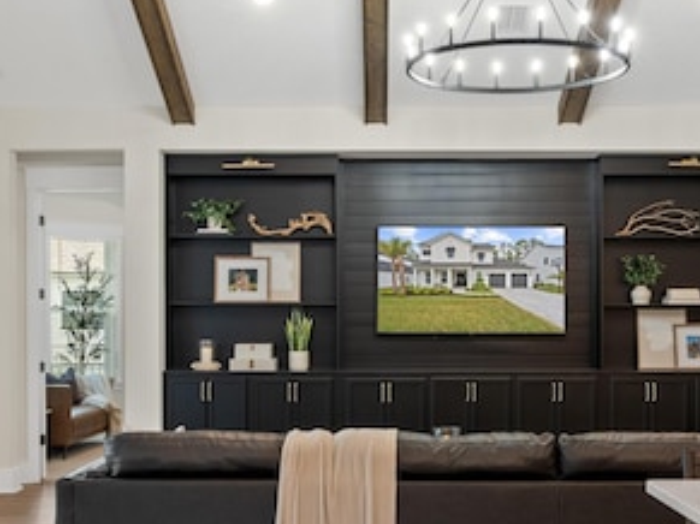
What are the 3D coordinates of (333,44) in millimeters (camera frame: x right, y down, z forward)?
(-122, -1598, 8002)

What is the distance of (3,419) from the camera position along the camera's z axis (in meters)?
8.63

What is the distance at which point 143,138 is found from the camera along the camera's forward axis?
8.74 metres

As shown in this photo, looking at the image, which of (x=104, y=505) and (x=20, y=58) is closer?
(x=104, y=505)

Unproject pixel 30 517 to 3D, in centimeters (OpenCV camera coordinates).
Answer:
(-223, 178, 732)

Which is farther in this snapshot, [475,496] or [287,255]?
[287,255]

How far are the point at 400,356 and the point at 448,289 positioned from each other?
70 cm

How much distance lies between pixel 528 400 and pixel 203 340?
9.07ft

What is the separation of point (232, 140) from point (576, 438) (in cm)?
486

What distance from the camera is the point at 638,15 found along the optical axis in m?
7.66

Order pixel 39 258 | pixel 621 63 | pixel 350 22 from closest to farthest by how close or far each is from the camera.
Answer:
1. pixel 621 63
2. pixel 350 22
3. pixel 39 258

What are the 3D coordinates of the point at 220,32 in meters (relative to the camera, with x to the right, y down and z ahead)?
(-0.94, -1.66, 7.90)

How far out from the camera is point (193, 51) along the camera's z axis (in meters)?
8.10

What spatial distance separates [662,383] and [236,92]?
4116mm

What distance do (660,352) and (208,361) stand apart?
373 centimetres

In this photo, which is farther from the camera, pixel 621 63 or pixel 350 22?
pixel 350 22

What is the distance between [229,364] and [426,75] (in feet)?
10.00

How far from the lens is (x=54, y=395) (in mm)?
10939

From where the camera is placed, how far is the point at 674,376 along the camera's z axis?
331 inches

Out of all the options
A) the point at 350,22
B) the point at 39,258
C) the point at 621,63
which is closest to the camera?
the point at 621,63

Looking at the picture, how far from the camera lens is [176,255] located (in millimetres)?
9112

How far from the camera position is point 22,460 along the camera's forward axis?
8.83 meters

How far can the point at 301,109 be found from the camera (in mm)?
8743
